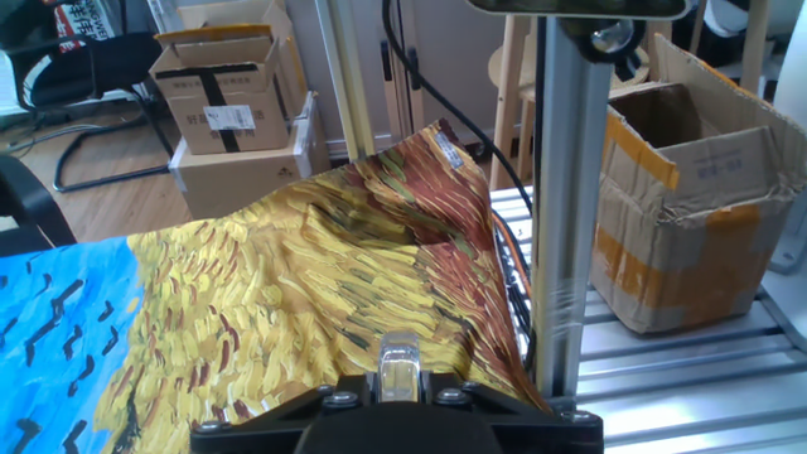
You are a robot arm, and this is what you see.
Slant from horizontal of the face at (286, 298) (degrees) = 15
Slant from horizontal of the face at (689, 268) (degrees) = 87
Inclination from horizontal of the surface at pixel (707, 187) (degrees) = 54
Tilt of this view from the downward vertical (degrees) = 49
